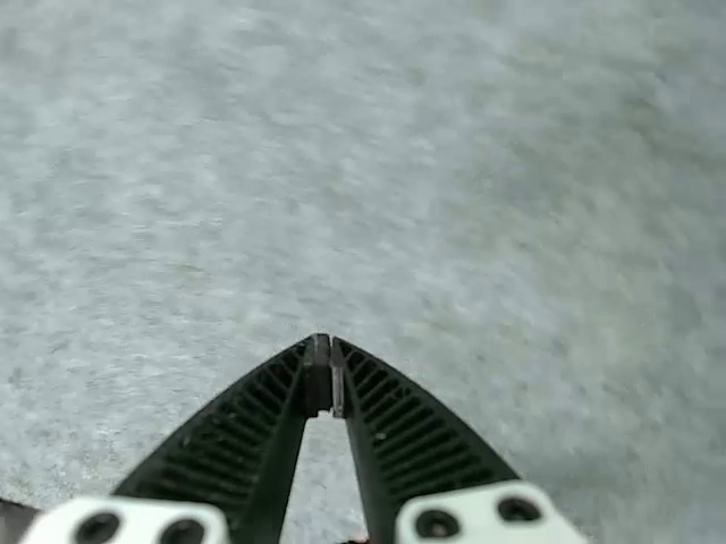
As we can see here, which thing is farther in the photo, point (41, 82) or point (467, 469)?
point (41, 82)

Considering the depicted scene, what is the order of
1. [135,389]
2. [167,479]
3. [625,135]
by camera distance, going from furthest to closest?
[135,389] → [625,135] → [167,479]

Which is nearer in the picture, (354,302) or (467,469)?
(467,469)

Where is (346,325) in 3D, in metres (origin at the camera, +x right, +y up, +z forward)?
(-0.002, -0.028, 0.249)

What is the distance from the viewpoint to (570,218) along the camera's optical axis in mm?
229

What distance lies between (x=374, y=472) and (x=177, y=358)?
0.195 m

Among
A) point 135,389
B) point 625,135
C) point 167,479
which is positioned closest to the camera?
point 167,479

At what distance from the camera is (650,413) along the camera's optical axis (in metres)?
0.252

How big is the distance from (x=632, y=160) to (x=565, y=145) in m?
0.029

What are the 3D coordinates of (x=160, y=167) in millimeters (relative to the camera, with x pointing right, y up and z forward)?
(-85, 45, 233)

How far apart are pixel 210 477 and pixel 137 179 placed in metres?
0.184

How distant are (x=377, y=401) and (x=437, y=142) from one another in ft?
0.472

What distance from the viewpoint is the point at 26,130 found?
23.2 centimetres

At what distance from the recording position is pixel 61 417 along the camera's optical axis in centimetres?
27.4

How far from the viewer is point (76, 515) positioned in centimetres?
7.1

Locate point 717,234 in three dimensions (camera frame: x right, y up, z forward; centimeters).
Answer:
(16.1, 1.5, 22.6)

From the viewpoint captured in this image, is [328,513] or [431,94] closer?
[431,94]

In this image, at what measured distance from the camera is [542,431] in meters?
0.258

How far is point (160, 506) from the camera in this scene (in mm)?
74

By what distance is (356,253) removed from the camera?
0.239 m

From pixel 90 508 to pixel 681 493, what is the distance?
293mm

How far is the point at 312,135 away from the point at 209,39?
0.057 m

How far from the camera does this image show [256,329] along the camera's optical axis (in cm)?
25.3
